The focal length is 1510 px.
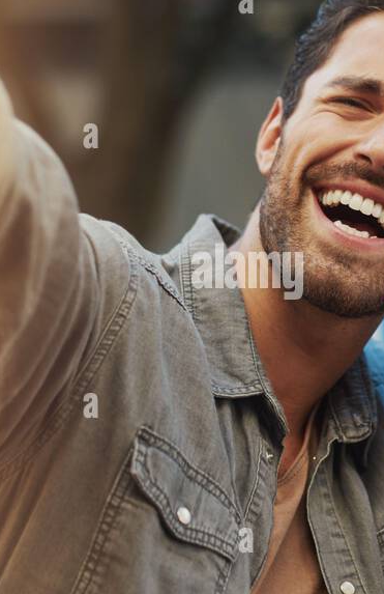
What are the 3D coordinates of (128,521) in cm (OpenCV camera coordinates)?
(-8, 27, 184)

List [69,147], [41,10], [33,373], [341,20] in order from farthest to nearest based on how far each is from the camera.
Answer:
[41,10] → [69,147] → [341,20] → [33,373]

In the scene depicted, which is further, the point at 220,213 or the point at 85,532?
the point at 220,213

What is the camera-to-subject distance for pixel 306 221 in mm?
2243

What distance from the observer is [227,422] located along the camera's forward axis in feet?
6.86

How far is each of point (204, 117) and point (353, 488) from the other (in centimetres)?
1259

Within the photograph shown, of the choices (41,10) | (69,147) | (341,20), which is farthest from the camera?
(41,10)

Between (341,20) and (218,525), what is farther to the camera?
(341,20)

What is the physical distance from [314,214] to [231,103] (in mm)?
12600

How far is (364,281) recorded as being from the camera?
7.24 feet

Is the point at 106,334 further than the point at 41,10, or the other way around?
the point at 41,10

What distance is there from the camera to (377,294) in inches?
87.5

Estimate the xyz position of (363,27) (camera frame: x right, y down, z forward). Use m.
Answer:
(0.28, -0.43, 2.42)

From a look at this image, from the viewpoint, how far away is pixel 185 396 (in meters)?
2.01

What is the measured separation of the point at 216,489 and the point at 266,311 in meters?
0.37

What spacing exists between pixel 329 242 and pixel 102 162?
23.2 ft

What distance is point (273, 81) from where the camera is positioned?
44.5 feet

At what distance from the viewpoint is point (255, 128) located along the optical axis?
14553mm

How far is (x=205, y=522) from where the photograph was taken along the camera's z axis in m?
1.94

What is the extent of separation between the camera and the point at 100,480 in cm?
184

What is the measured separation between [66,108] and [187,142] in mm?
1235

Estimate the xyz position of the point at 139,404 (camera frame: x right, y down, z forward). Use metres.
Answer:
(-0.07, 0.13, 1.88)

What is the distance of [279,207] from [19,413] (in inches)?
28.2
